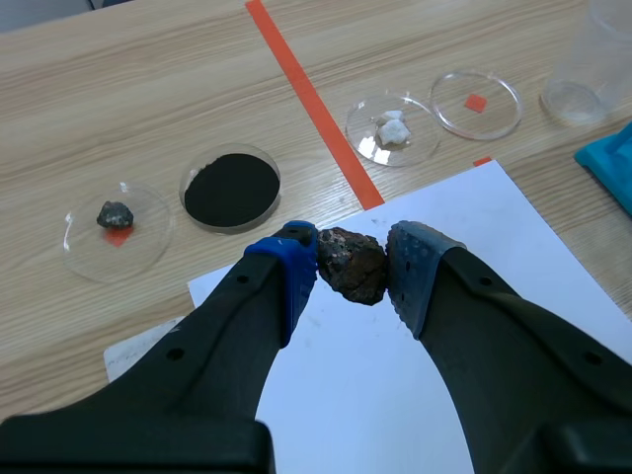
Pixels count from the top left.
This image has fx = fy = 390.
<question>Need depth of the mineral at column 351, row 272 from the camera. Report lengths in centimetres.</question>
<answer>14.2 cm.</answer>
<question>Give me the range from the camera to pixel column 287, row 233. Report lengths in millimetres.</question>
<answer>136 mm.</answer>
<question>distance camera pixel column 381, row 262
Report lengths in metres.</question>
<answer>0.145 m.</answer>
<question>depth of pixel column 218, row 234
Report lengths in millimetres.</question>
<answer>329 mm.</answer>
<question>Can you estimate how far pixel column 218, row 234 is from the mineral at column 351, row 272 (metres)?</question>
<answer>0.211 m.</answer>
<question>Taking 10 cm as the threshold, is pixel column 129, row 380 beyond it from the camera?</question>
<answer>No.</answer>
